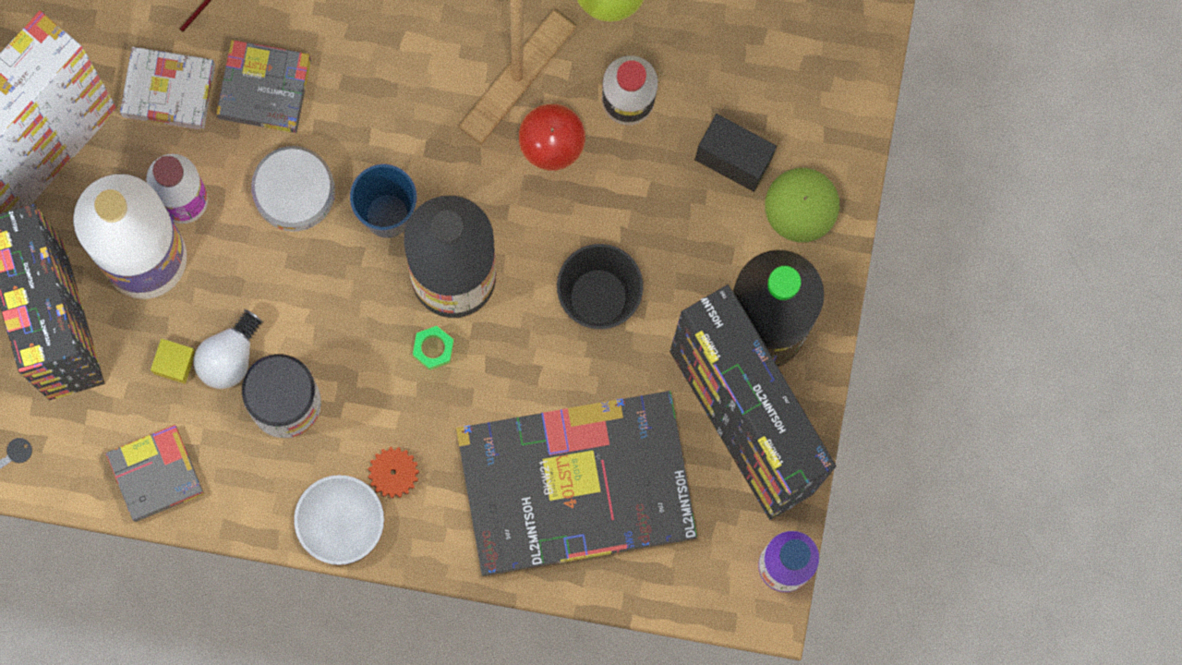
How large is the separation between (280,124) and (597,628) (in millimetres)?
990

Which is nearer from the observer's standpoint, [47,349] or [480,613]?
[47,349]

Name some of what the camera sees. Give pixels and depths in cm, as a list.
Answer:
- bottle [130,235]: 348.5 cm
- bowl [339,519]: 371.2 cm

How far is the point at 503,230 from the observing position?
3760mm

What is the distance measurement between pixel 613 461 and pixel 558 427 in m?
0.067

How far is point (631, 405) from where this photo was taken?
12.173 feet

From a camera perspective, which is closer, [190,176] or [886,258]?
[190,176]

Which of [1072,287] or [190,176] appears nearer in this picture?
[190,176]

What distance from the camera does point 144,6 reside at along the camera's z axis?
378.7 centimetres

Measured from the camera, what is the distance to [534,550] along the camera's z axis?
12.100ft

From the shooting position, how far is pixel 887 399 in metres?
4.520

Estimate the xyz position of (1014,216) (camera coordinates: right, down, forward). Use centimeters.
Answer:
(53.3, -14.6, 455.5)

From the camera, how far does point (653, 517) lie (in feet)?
12.122

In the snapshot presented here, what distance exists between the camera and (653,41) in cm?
379.1

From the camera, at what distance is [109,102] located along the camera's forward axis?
12.208ft

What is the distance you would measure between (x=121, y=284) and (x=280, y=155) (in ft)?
0.707

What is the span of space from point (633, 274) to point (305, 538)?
0.430m

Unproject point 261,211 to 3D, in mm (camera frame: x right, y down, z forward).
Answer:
(-339, -125, 3726)
